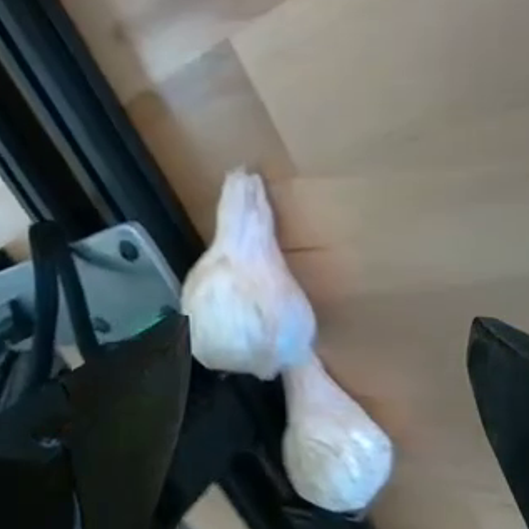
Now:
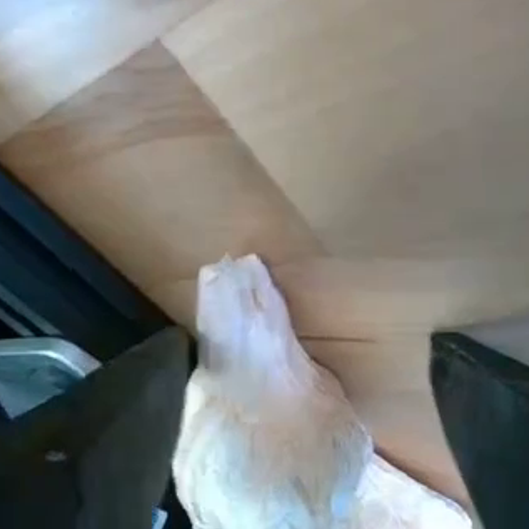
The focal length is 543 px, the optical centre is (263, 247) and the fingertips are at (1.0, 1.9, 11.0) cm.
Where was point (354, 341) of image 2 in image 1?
[314, 249]
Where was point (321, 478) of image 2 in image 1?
[273, 312]
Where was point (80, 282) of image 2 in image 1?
[151, 192]
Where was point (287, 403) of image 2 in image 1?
[262, 268]
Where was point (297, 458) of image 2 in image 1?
[261, 297]
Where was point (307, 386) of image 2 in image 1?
[277, 265]
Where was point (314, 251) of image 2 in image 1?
[294, 175]
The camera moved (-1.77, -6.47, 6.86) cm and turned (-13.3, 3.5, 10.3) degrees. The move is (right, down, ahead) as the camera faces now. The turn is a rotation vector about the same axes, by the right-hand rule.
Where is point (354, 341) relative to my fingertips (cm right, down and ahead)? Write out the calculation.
Same point in image 1: (314, 249)
Lens distortion: small
Without the rotation = (314, 249) rotated by (13.3, -3.5, -10.3) degrees = (270, 115)
Parallax in y = 115 - 341 = -226 px
Pixels from centre = 115 - 247 = -132 px
Depth = (focal length * move down - pixels from centre * move ahead) / parallax = (543 * (-6.47) - (-132) * 6.86) / (-226) = (-3513.21 - (-905.52)) / (-226) = -2607.69 / (-226) = 11.5 cm
Right of the camera = (x - centre x) * depth / focal length = (354 - 263) * 11.5 / 543 = 1.9 cm
Down from the camera = (y - centre y) * depth / focal length = (341 - 247) * 11.5 / 543 = 2.0 cm
From the fingertips = (right, down, depth) - fingertips = (1.9, 2.0, 11.5) - (1.0, 1.9, 11.0) = (0.9, 0.1, 0.5) cm
Between the fingers? yes
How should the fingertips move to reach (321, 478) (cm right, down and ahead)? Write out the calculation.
Same point in image 1: (273, 312)
Lens distortion: small
Without the rotation = (273, 312) rotated by (13.3, -3.5, -10.3) degrees = (240, 186)
Parallax in y = 186 - 478 = -292 px
Pixels from centre = 186 - 247 = -61 px
Depth = (focal length * move down - pixels from centre * move ahead) / parallax = (543 * (-6.47) - (-61) * 6.86) / (-292) = (-3513.21 - (-418.46)) / (-292) = -3094.75 / (-292) = 10.6 cm
Right of the camera = (x - centre x) * depth / focal length = (321 - 263) * 10.6 / 543 = 1.1 cm
Down from the camera = (y - centre y) * depth / focal length = (478 - 247) * 10.6 / 543 = 4.5 cm
From the fingertips = (right, down, depth) - fingertips = (1.1, 4.5, 10.6) - (1.0, 1.9, 11.0) = (0.1, 2.6, -0.4) cm
Between the fingers? no
